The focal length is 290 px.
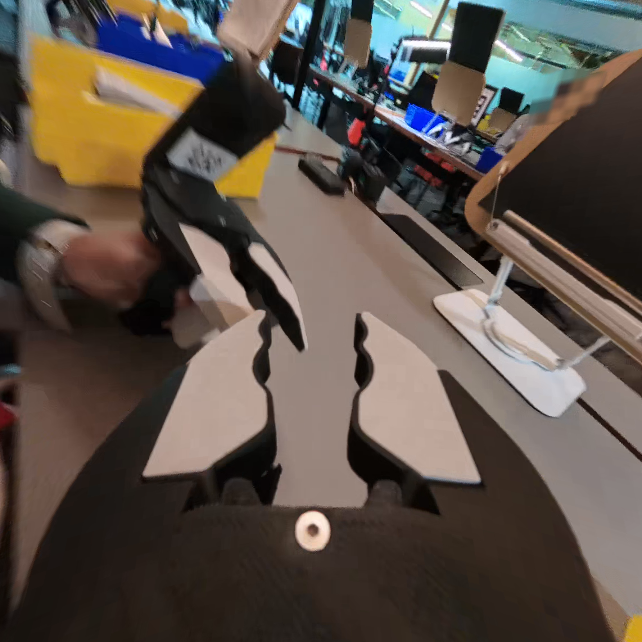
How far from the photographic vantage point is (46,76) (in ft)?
1.382

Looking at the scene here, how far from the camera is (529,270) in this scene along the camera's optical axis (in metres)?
0.354

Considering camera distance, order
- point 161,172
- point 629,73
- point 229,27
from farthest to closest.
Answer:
point 229,27 > point 629,73 > point 161,172

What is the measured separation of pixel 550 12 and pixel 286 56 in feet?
16.286

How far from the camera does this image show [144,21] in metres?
0.703

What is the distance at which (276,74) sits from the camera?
143.18 inches

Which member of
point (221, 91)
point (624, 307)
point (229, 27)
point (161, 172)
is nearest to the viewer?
point (221, 91)

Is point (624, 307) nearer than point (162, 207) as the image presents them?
No

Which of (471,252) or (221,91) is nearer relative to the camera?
(221,91)

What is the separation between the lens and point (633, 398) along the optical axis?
479 mm

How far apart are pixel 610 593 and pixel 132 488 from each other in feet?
1.257

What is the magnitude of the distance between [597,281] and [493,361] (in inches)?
5.89

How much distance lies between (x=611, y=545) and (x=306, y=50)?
5.941 ft

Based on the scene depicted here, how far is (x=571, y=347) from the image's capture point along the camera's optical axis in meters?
0.533

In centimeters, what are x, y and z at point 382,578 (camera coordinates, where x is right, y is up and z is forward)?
(0.9, -4.0, 4.4)

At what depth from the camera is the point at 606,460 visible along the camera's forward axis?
0.352 m

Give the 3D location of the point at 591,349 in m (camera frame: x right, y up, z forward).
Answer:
(0.327, -0.037, 0.359)

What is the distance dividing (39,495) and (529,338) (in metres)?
0.614

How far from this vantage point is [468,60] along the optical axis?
5.290 ft

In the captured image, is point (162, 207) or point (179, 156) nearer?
point (162, 207)

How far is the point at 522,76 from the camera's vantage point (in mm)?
5188

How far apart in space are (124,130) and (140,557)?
1.483 feet

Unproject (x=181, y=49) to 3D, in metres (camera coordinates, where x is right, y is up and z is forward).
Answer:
(-0.301, 0.579, 0.637)
